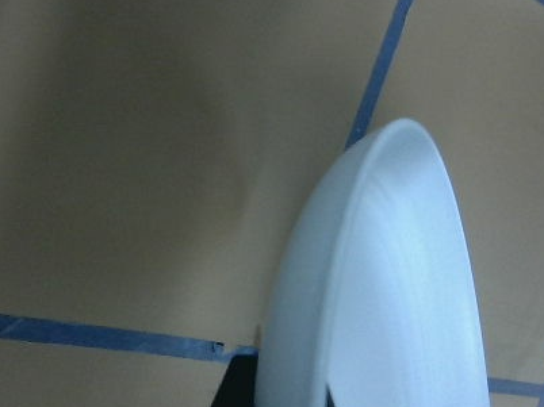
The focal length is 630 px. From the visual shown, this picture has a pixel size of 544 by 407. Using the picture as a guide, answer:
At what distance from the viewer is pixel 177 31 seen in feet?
0.84

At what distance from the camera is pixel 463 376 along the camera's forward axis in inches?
11.47

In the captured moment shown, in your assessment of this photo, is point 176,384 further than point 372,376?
Yes

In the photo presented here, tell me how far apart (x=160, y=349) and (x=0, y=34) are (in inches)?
6.05

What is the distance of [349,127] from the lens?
1.041 ft

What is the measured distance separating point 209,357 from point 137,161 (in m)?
0.10

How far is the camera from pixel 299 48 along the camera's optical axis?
290 millimetres

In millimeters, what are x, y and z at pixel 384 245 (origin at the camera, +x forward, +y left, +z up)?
(254, -44, -16)

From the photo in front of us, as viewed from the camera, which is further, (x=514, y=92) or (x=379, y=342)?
(x=514, y=92)

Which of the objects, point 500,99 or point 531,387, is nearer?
point 500,99

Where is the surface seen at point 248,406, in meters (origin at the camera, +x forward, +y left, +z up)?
(0.132, 0.005, -0.042)

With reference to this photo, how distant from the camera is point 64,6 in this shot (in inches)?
9.03

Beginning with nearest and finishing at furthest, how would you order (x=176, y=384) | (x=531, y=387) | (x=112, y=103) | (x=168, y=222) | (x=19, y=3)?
1. (x=19, y=3)
2. (x=112, y=103)
3. (x=168, y=222)
4. (x=176, y=384)
5. (x=531, y=387)

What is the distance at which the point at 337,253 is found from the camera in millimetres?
161

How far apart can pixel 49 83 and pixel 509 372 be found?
35.8cm

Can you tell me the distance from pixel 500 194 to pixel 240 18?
20.8 cm

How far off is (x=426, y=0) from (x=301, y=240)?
0.20 metres

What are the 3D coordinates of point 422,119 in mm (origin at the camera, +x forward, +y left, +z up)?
(344, -81, 45)

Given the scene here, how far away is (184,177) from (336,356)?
0.10 meters

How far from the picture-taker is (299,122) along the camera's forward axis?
30.0cm

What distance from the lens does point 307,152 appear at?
1.007 feet

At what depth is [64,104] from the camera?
0.24m

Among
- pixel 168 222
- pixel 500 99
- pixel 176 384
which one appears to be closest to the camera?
pixel 168 222
